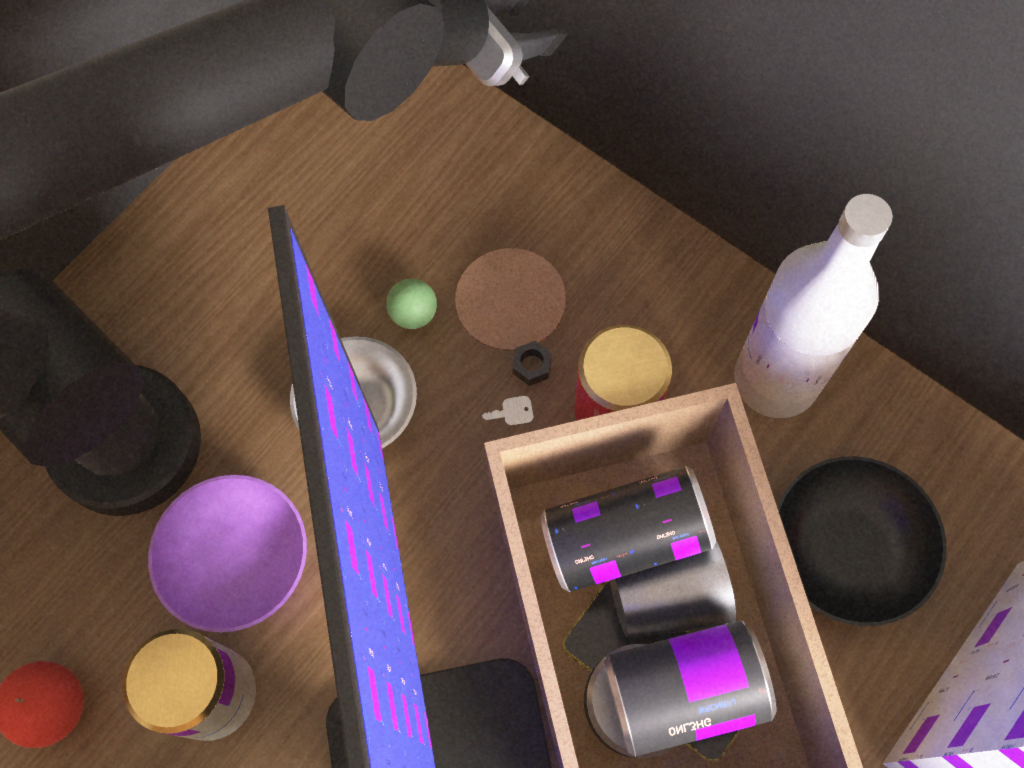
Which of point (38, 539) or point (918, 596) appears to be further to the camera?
point (38, 539)

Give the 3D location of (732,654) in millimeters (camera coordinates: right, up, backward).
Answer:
(156, -191, -820)

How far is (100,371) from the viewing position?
795 mm

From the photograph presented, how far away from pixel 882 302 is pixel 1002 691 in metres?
0.458

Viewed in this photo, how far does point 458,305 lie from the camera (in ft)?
3.444

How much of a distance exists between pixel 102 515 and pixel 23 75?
366 mm

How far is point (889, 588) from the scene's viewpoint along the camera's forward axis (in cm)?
95.0

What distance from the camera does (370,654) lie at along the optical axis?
55.0 centimetres

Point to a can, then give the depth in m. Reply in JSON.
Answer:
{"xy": [627, 529], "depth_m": 0.858}

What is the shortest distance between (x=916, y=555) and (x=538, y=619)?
0.336 metres

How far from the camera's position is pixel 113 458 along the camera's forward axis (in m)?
0.935

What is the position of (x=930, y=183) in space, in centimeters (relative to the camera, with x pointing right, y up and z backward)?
(33.5, 16.1, -92.9)

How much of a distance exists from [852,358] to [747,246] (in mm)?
220

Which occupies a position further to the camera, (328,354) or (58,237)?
(58,237)

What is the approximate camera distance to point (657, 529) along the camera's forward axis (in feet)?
2.810

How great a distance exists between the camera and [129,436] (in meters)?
0.925

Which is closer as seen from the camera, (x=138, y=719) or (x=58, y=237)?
(x=138, y=719)

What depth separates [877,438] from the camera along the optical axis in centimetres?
100.3
